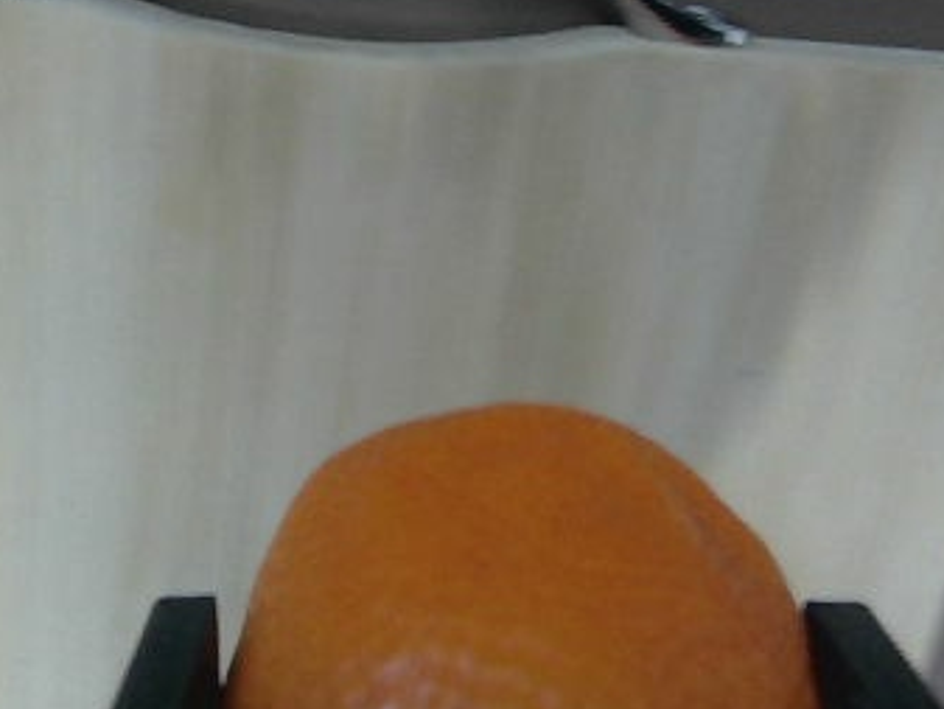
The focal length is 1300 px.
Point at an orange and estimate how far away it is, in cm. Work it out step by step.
Location: (530, 659)
Opposite edges: (239, 652), (805, 652)
Apparent size = 805 - 239 = 566 px
Actual size ≈ 6.3 cm
Depth = focal length × actual size / apparent size = 1300 × 6.3 / 566 = 14.5 cm
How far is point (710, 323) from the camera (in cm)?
21.8
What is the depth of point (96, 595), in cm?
23.3
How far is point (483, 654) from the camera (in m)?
0.13
